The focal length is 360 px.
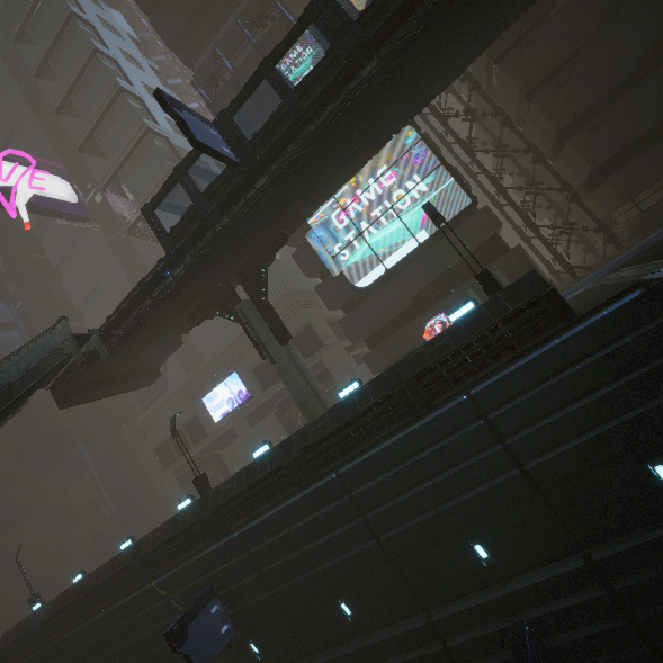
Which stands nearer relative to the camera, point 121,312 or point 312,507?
point 312,507

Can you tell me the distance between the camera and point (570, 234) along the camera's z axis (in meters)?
19.8

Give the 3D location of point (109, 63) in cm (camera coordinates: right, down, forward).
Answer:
(-2471, -3001, 4004)

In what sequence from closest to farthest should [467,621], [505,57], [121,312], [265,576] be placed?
[467,621], [265,576], [121,312], [505,57]

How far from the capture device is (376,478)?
44.9 feet

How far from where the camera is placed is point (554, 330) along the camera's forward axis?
11.5 metres

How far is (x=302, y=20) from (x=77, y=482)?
2070 inches

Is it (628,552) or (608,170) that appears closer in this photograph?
(628,552)

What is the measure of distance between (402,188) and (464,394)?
49.6 ft

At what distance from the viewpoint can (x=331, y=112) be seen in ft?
45.7

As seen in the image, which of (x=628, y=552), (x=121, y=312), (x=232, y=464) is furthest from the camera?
(x=232, y=464)

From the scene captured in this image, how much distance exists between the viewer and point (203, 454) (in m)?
37.1

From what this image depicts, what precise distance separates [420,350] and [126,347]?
53.5 ft

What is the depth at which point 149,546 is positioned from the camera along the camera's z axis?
19825 mm

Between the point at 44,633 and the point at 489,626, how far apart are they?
27.7 metres

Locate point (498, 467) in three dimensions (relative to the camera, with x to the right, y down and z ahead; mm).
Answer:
(5510, 4464, 11863)

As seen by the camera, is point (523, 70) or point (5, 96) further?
point (5, 96)

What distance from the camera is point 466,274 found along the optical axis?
22.8 metres

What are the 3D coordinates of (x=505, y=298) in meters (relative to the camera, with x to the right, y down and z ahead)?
(6.00, -1.14, 12.15)

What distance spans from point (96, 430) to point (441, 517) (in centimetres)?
4464

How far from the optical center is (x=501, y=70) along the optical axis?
1995cm

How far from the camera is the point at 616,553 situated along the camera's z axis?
10766 mm

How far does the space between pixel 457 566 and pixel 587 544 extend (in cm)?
423
